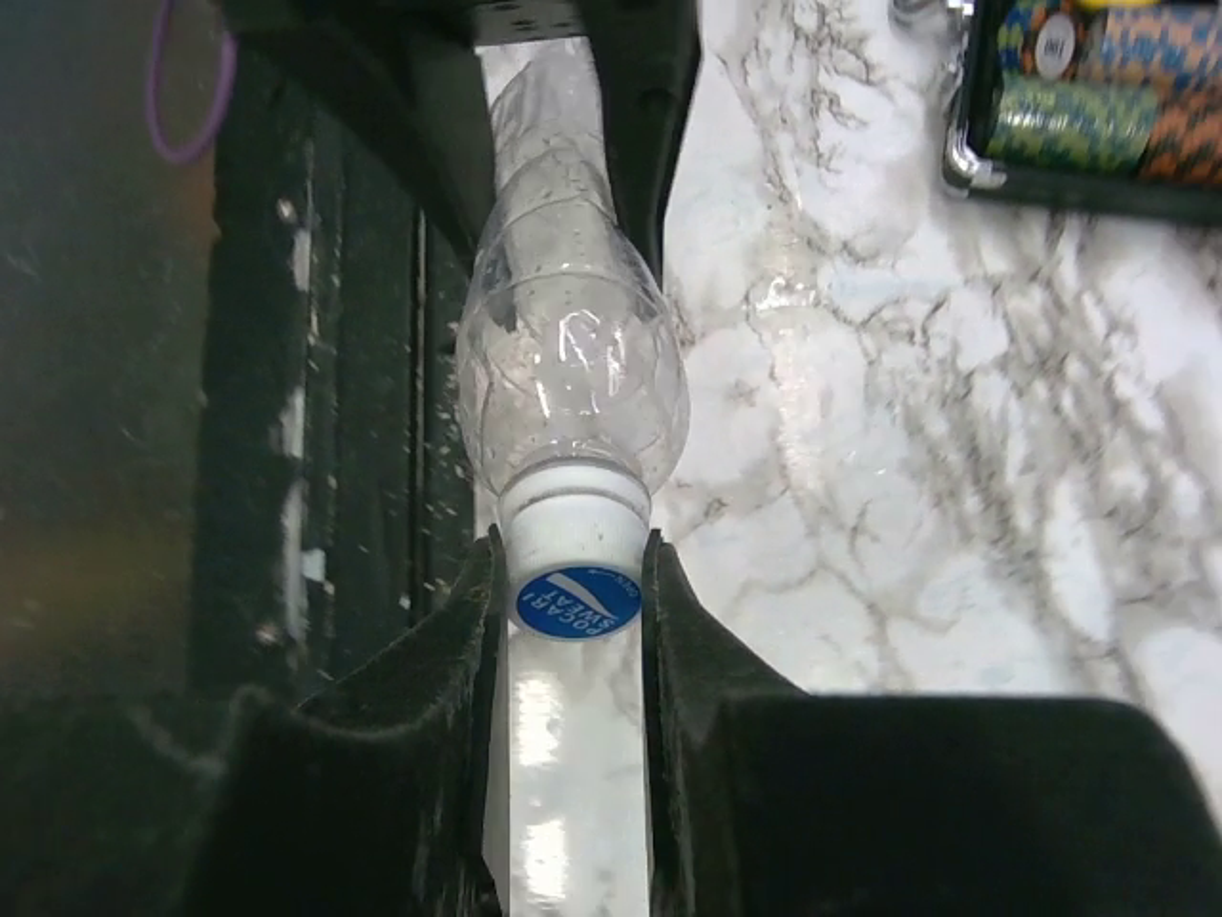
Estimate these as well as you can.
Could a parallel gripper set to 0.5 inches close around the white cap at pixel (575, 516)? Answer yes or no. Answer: no
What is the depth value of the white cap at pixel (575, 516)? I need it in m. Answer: 0.140
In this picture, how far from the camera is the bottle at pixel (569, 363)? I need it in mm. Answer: 160
